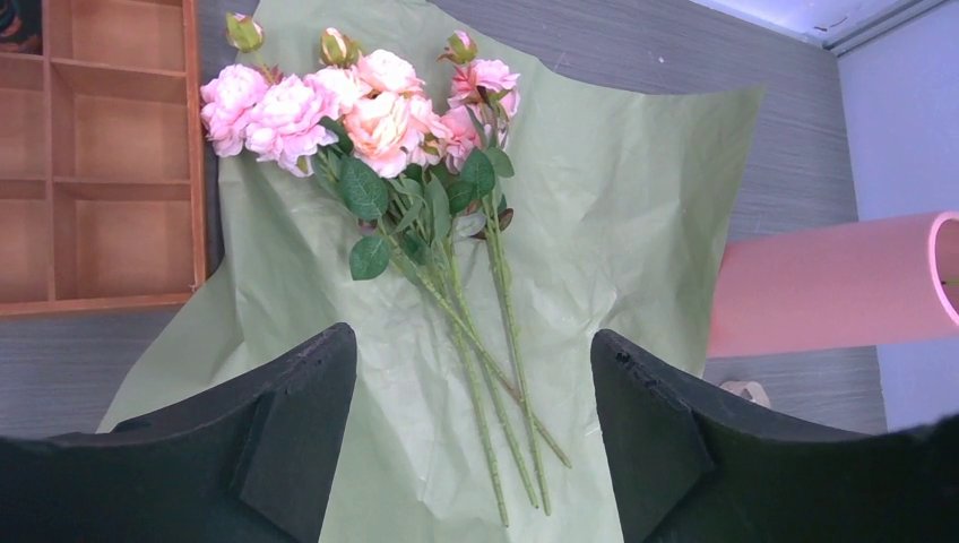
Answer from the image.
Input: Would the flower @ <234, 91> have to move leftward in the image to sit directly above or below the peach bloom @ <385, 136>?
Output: No
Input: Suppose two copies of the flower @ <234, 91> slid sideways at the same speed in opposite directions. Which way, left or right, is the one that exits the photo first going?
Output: Left
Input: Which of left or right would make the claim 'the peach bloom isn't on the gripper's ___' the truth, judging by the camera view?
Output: Right
